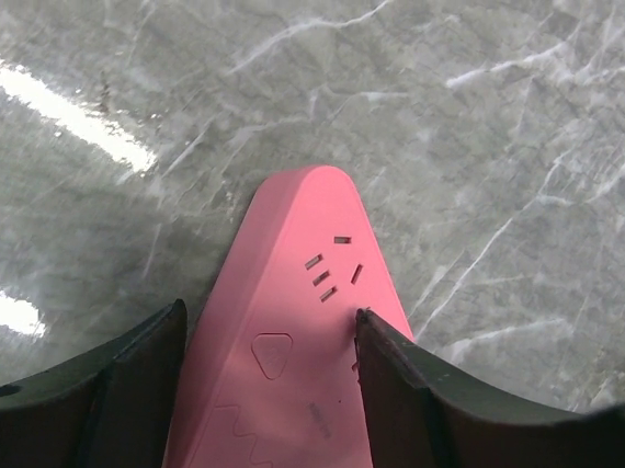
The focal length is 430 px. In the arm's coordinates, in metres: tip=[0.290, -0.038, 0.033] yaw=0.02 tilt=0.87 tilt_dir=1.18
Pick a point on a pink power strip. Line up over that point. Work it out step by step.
Pink power strip: pixel (266, 449)
Where the gripper would land: (272, 316)
Gap right in the picture ≈ -0.010 m
Gap up in the picture ≈ -0.038 m
Picture right, in the arm's axes = (cos(yaw), sin(yaw)) = (cos(0.02), sin(0.02)) = (1.000, 0.020)
Picture up, in the arm's axes = (-sin(yaw), cos(yaw)) = (-0.020, 1.000)
Move = gap right × picture right + gap up × picture up = -0.010 × (1.000, 0.020) + (-0.038) × (-0.020, 1.000) = (-0.009, -0.038) m
New position = tip + move = (0.290, -0.038) + (-0.009, -0.038) = (0.281, -0.076) m
Length of the move = √((-0.009)² + (-0.038)²) = 0.039 m
Lined up before moving (within 0.02 m)? 0.039 ≥ 0.02, so no
